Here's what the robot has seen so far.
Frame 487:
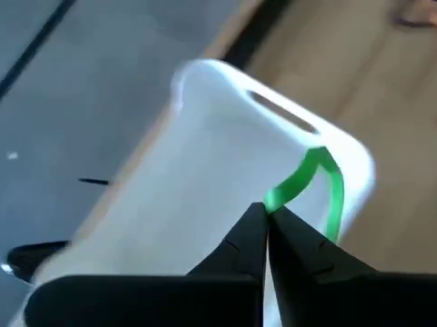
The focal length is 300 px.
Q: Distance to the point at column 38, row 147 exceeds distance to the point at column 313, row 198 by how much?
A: The gap is 113.8 cm.
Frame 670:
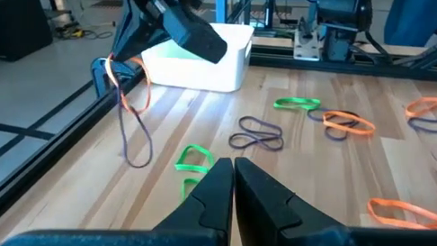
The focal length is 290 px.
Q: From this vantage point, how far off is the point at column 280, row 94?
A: Roughly 51.1 cm.
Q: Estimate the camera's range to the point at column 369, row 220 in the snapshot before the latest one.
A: It's roughly 22.4 cm from the lens.
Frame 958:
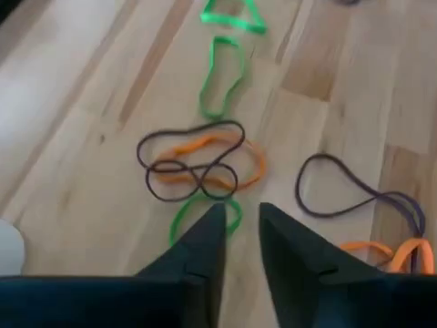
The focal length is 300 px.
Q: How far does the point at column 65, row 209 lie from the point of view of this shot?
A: The camera is 18.6 cm from the point at column 65, row 209.
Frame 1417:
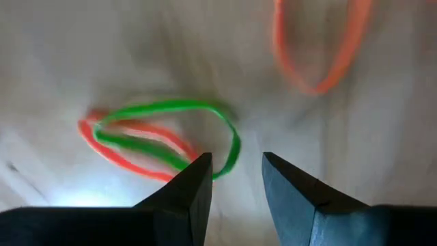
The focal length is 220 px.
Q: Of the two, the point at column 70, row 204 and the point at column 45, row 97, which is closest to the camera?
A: I'd say the point at column 45, row 97.
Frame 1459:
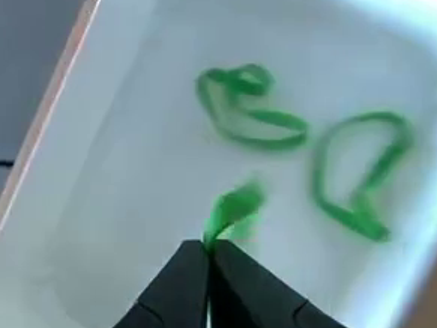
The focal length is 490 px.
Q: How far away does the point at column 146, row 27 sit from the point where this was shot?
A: Roughly 21.7 cm from the viewpoint.
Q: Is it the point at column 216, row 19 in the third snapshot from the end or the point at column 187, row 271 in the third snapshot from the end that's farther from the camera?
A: I think the point at column 216, row 19 in the third snapshot from the end.
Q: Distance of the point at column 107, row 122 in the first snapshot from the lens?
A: I'd estimate 130.7 cm.
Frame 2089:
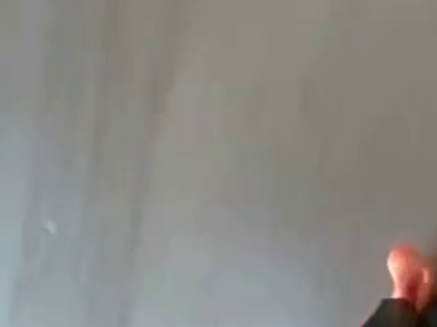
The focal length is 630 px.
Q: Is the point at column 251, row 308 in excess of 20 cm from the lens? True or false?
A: False.
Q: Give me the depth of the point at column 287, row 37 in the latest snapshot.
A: That's 10.6 cm.
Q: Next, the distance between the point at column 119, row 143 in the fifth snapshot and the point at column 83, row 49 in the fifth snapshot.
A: They're about 5.9 cm apart.
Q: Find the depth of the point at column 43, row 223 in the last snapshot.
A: Approximately 12.4 cm.
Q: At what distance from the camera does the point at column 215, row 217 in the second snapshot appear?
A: Maybe 6.2 cm.
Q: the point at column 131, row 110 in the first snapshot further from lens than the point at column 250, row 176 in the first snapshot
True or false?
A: True.
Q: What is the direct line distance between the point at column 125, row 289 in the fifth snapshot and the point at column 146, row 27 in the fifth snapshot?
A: Approximately 12.2 cm.
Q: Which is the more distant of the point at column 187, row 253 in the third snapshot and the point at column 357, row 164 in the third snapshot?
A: That would be the point at column 357, row 164 in the third snapshot.
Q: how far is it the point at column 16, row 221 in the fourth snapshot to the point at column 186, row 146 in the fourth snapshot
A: Straight line: 8.6 cm.
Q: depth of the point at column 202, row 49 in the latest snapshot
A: Roughly 11.1 cm from the viewpoint.
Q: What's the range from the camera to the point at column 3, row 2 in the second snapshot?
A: The point at column 3, row 2 in the second snapshot sits about 269.6 cm away.
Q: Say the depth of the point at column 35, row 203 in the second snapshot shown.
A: 31.4 cm, roughly.
